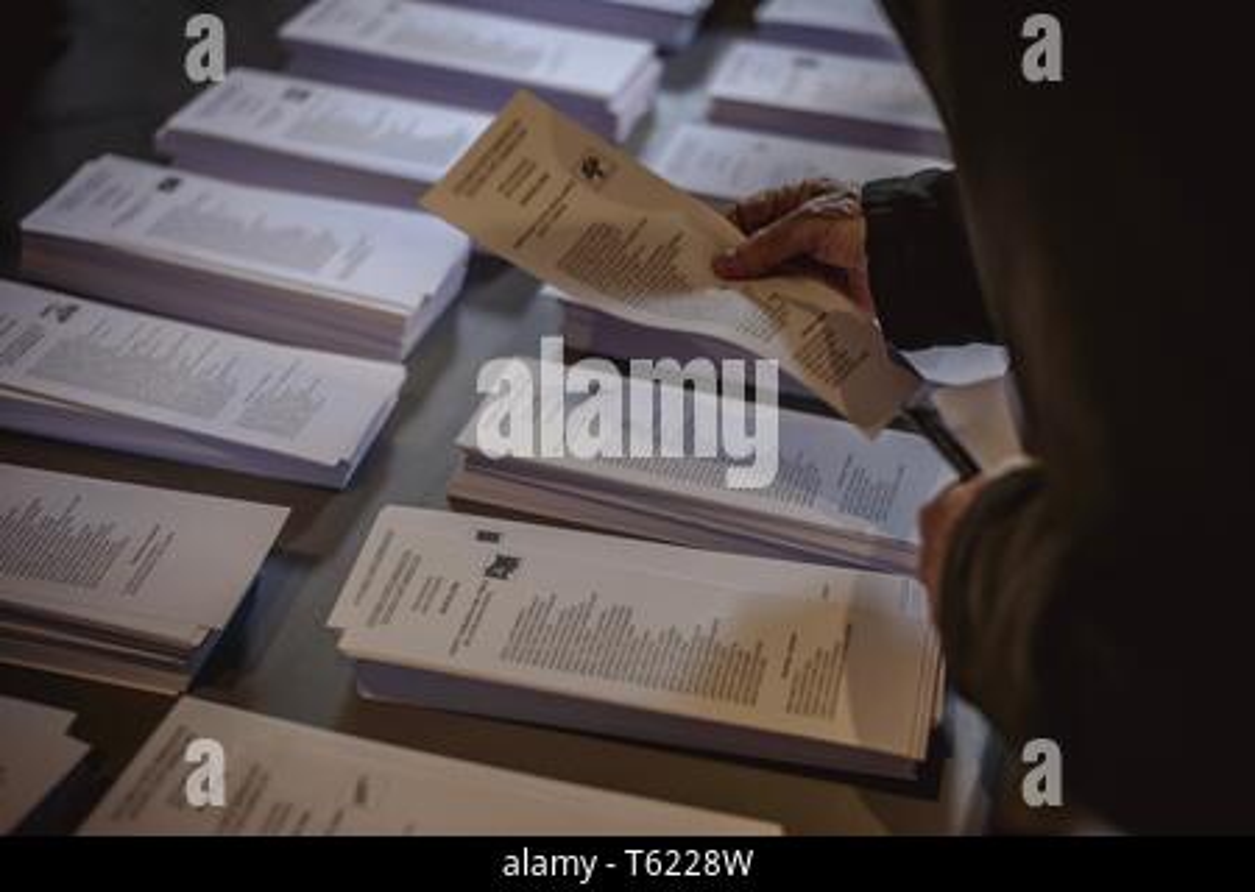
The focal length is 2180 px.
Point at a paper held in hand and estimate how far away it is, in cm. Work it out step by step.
Position in the image: (656, 255)
Opposite edges: (467, 154), (907, 394)
Size in pixels = sqrt((907 - 467)^2 + (394 - 154)^2) = 501 px
Physical size ≈ 24.0 cm
Depth = focal length * physical size / size in pixels = 2180 * 24.0 / 501 = 104.4 cm
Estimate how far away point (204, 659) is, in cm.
93.2
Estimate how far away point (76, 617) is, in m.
0.916
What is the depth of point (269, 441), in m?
1.018
